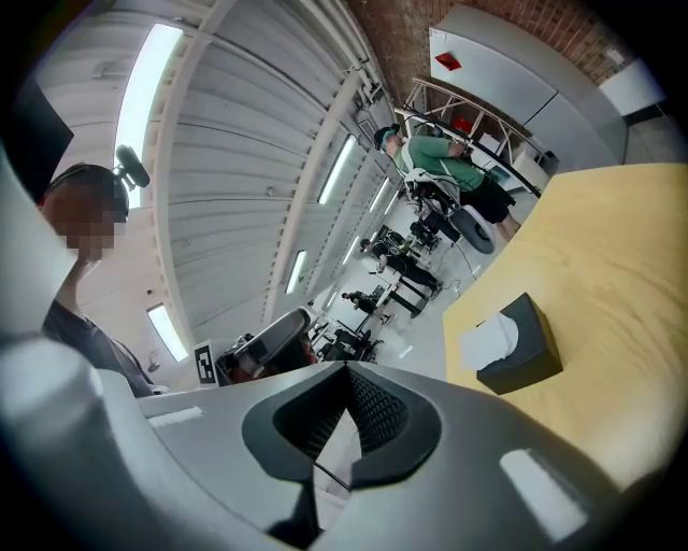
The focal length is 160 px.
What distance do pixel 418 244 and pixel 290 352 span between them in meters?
5.567

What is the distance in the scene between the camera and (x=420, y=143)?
938 millimetres

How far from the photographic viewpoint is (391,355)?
2.712 meters

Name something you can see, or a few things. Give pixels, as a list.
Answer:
- box (529, 347)

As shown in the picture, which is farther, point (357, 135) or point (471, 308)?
point (357, 135)

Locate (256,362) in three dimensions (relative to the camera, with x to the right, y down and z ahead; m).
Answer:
(-0.105, 0.098, 0.167)

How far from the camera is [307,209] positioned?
2942mm

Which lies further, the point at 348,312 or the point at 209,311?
the point at 348,312

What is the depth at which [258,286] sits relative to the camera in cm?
308.8

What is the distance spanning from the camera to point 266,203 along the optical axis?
2.061 meters

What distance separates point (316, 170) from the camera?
2230mm

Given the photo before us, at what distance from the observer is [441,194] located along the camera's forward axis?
1.072 metres

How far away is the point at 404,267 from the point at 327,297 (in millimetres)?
2619

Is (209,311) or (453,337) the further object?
(209,311)

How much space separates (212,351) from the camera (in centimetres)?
16.1

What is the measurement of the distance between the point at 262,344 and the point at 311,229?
356.3cm

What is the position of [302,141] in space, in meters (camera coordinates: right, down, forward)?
(-0.581, -1.902, 1.817)

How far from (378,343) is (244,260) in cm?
351.7
